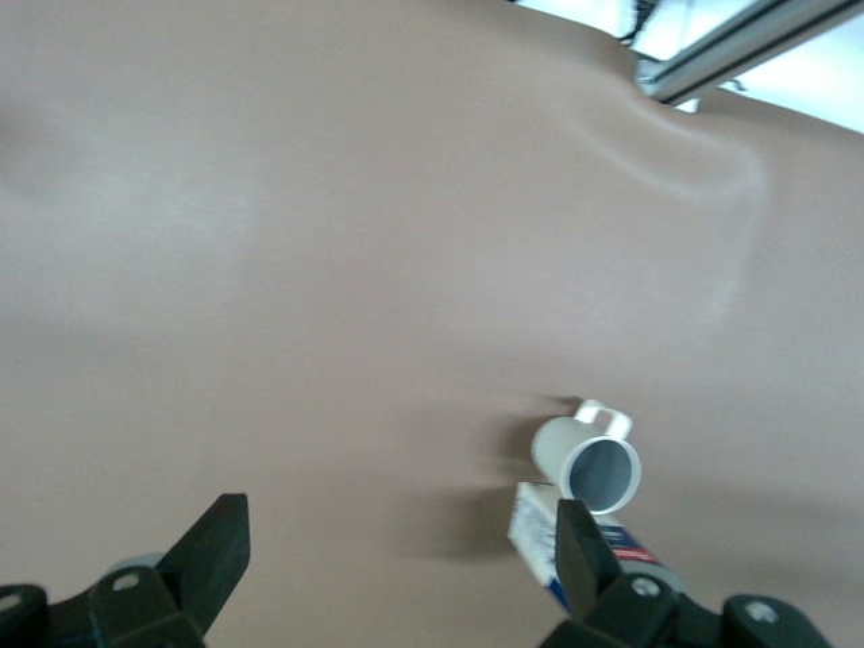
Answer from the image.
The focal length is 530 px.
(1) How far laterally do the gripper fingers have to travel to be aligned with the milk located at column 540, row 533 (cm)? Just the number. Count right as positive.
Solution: +12.1
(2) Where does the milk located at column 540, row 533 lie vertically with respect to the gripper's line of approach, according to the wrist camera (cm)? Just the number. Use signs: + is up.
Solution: -19.0
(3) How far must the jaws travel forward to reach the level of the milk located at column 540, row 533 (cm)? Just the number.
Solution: 37.8
